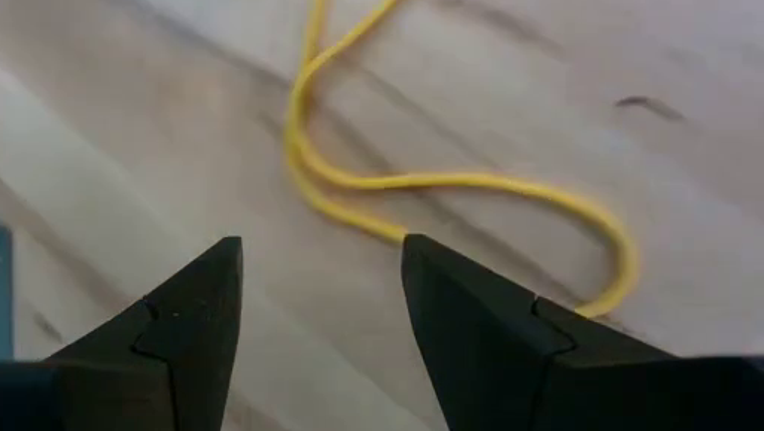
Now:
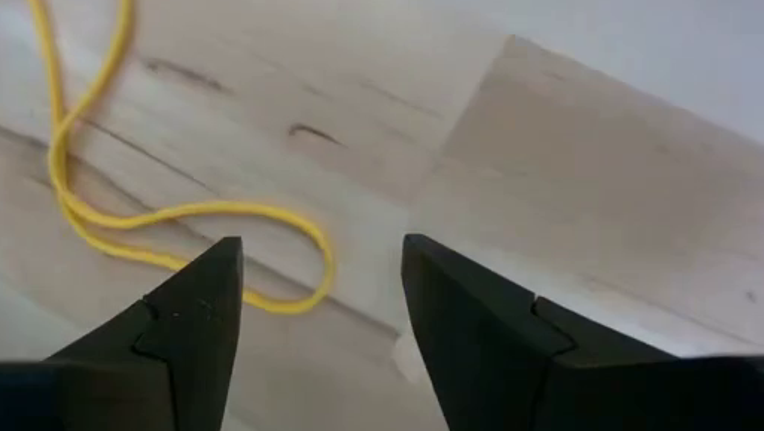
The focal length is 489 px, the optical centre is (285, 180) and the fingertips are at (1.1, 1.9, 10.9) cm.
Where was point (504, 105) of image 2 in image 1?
out of view
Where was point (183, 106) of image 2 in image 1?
[479, 57]
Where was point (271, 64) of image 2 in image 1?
[620, 17]
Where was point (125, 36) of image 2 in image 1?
out of view
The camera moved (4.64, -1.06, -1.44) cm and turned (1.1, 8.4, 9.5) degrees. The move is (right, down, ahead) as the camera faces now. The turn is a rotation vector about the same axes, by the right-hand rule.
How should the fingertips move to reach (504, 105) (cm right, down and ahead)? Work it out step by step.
Match in image 1: out of view, so can't triangulate
Estimated depth ≈ 10.2 cm
Right of the camera = (x - centre x) · depth / focal length = (504 - 285) · 10.2 / 489 = 4.6 cm
Down from the camera = (y - centre y) · depth / focal length = (105 - 180) · 10.2 / 489 = -1.6 cm
Offset = (right, down, depth) - fingertips = (4.6, -1.6, 10.2) - (1.1, 1.9, 10.9) = (3.5, -3.5, -0.7) cm
Is that point where the fingertips would close? no
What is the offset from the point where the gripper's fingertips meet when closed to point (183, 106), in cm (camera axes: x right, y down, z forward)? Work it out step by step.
Match in image 1: (479, 57)
Lens distortion: small
With the camera's turn undone = (479, 57) rotated by (-1.1, -8.4, -9.5) degrees = (379, 49)
Shift in x = 379 - 183 = 196 px
Pixels from centre = 379 - 285 = 94 px
Depth = (focal length · move right - pixels from centre · move ahead) / shift = (489 · 4.64 - 94 · (-1.44)) / 196 = (2268.96 - (-135.36)) / 196 = 2404.32 / 196 = 12.3 cm
Right of the camera = (x - centre x) · depth / focal length = (183 - 285) · 12.3 / 489 = -2.6 cm
Down from the camera = (y - centre y) · depth / focal length = (106 - 180) · 12.3 / 489 = -1.9 cm
Offset = (right, down, depth) - fingertips = (-2.6, -1.9, 12.3) - (1.1, 1.9, 10.9) = (-3.7, -3.8, 1.4) cm
Is that point where the fingertips would close? no
